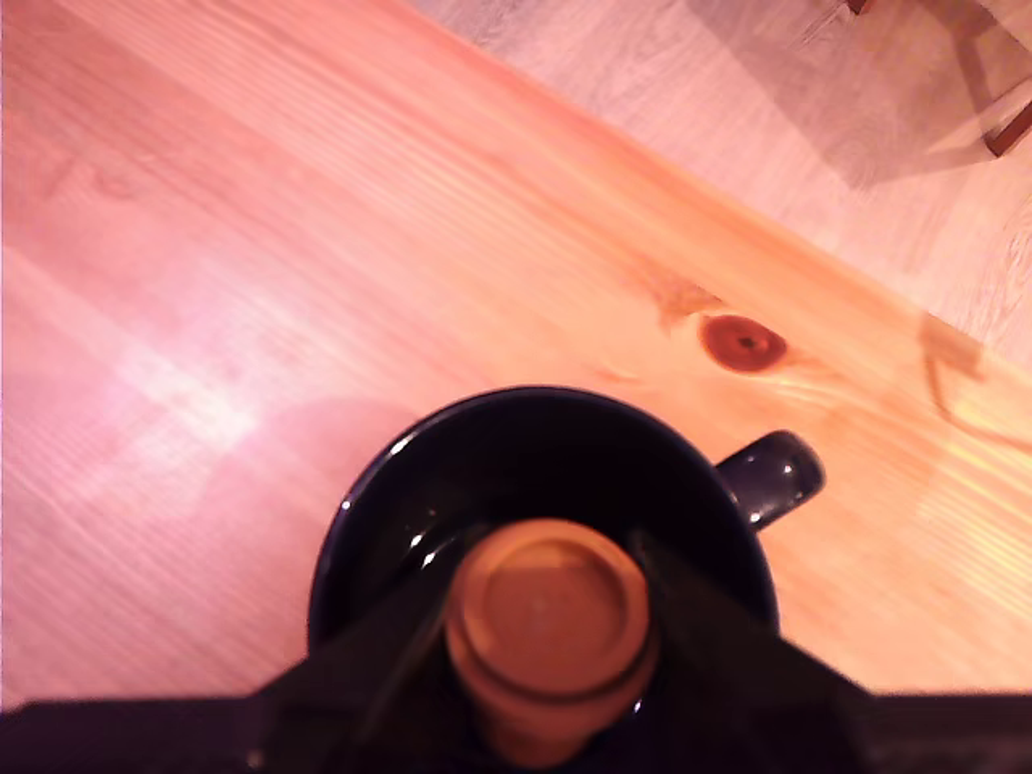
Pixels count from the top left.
Cutting a taut straight cable from the camera to each object, which object, the small tan-brown tapered coffee capsule at (553,649) or the mug, gets the longer cable? Answer: the mug
Stretching a string straight from the camera to each, which of the mug or the small tan-brown tapered coffee capsule at (553,649) needs less string? Answer: the small tan-brown tapered coffee capsule
